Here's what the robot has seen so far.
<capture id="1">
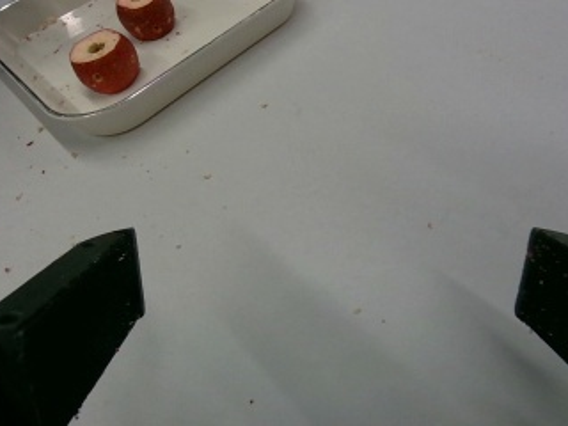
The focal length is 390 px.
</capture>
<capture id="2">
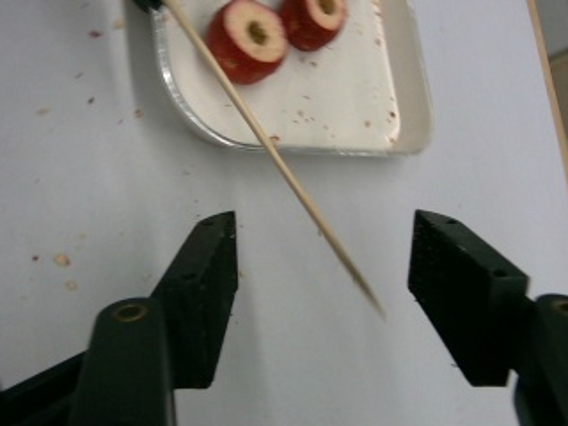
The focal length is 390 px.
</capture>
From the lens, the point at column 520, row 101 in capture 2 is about thirty-three centimetres away.
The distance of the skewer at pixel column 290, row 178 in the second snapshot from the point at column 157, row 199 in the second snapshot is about five centimetres.
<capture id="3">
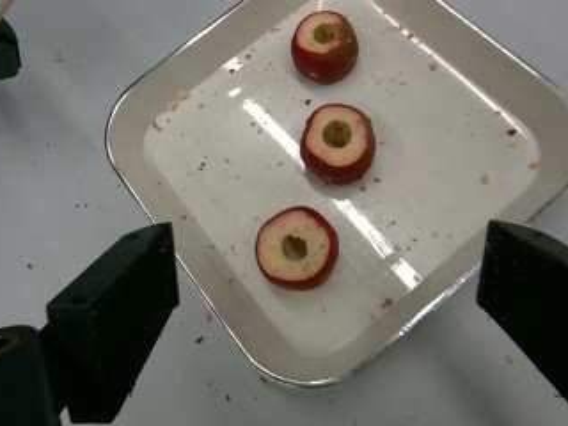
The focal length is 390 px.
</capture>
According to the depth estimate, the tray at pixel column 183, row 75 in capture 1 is eighteen centimetres from the camera.
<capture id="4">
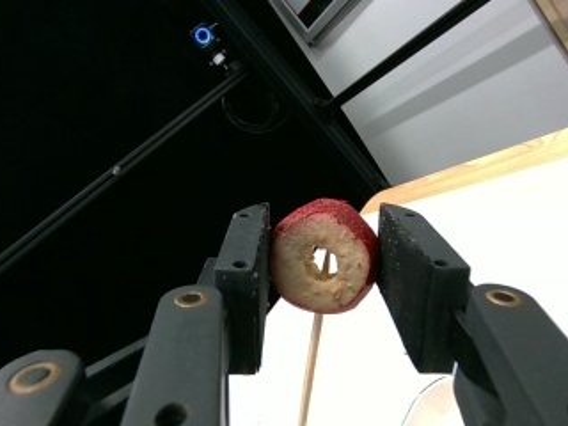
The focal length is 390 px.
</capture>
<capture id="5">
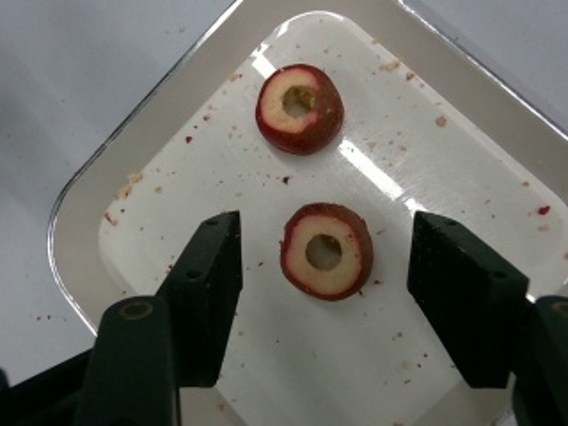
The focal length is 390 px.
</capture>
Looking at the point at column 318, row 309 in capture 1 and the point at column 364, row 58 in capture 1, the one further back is the point at column 364, row 58 in capture 1.
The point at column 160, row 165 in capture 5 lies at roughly fifteen centimetres from the camera.
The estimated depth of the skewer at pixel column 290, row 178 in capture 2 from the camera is sixteen centimetres.
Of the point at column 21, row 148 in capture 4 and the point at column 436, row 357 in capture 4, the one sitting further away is the point at column 21, row 148 in capture 4.
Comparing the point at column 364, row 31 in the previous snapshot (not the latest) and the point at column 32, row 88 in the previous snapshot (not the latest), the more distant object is the point at column 364, row 31 in the previous snapshot (not the latest).
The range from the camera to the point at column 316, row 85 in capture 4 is one hundred sixty-nine centimetres.
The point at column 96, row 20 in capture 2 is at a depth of thirteen centimetres.
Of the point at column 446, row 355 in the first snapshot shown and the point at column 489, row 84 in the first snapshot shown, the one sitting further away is the point at column 489, row 84 in the first snapshot shown.
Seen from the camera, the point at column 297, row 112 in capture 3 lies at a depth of seventeen centimetres.
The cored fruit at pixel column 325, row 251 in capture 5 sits twelve centimetres from the camera.
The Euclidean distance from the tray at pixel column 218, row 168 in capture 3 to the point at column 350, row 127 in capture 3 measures six centimetres.
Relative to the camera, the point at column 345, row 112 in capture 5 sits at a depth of fourteen centimetres.
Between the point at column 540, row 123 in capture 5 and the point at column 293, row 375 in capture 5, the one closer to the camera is the point at column 540, row 123 in capture 5.
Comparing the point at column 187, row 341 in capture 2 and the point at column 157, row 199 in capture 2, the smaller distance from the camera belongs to the point at column 187, row 341 in capture 2.
